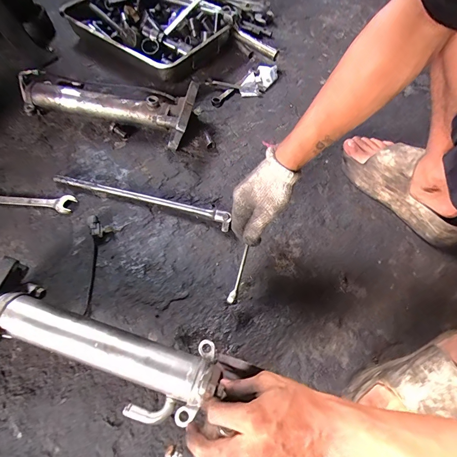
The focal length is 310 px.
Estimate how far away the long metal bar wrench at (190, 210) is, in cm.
57.3
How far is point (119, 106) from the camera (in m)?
0.603
